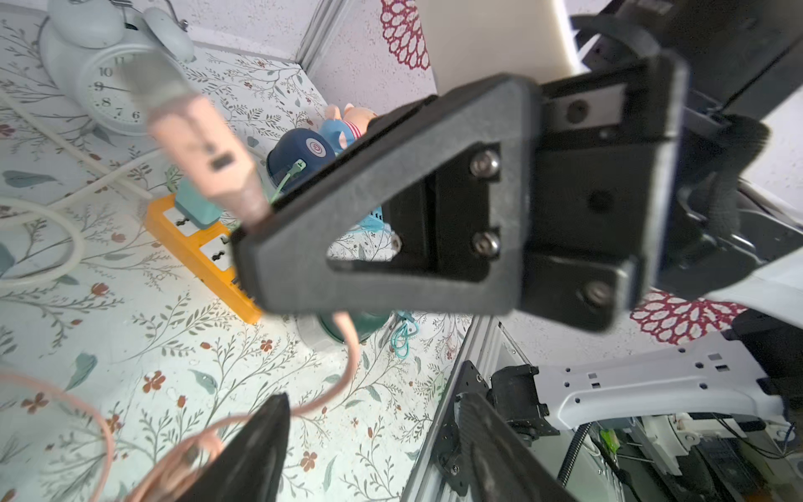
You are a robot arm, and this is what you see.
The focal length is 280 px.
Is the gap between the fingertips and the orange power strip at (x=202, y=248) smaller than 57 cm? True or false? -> True
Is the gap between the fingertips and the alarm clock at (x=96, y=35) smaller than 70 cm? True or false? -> True
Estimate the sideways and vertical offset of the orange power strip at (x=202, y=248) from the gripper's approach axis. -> Left: 18.8 cm, down: 4.5 cm
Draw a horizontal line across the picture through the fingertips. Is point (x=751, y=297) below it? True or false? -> False
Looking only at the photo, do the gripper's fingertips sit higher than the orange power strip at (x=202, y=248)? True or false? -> False
